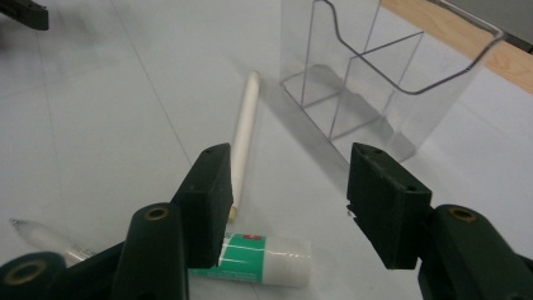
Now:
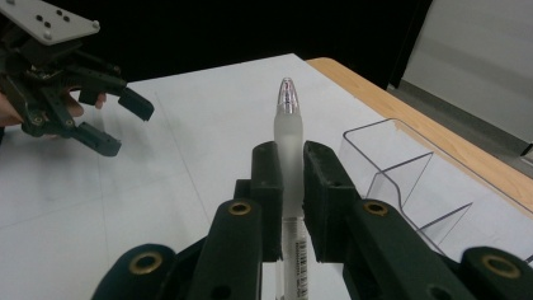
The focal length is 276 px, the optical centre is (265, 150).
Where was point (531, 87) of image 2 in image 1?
out of view
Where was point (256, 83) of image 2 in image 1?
out of view
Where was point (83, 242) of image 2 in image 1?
[27, 122]
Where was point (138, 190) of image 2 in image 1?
[85, 74]
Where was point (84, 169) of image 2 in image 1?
[24, 58]
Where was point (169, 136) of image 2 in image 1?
[118, 23]
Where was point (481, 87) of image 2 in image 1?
out of view
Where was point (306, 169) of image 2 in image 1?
on the gripper
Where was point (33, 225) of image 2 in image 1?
out of view
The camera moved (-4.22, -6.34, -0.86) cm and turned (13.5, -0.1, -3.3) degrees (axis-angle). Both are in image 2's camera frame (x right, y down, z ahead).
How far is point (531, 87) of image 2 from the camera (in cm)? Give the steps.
Same point in image 1: out of view, so can't triangulate
Depth ≈ 121.8 cm
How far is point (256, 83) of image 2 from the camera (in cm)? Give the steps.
Same point in image 1: out of view, so can't triangulate
Depth ≈ 48.3 cm
